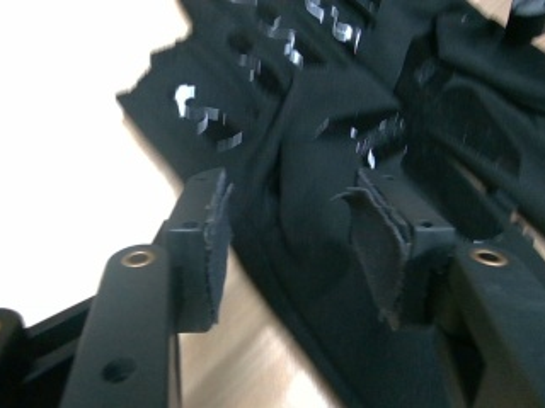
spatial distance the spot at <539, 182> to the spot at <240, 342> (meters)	0.15
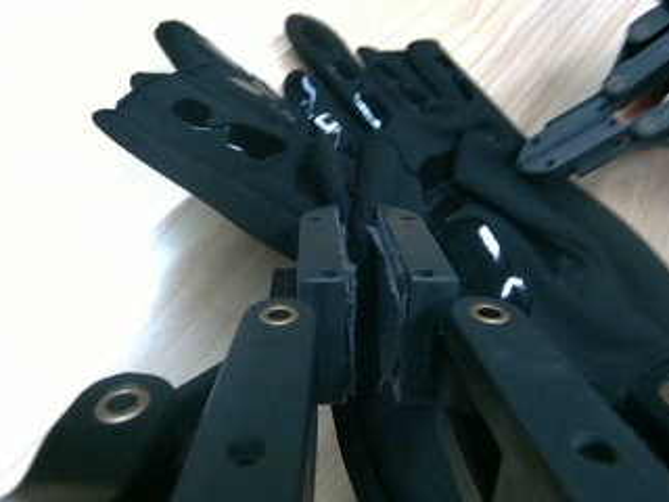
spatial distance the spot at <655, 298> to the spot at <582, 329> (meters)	0.04
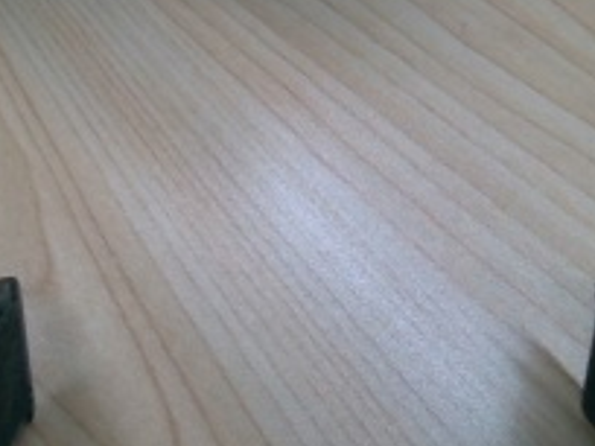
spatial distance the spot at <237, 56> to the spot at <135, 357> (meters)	0.07
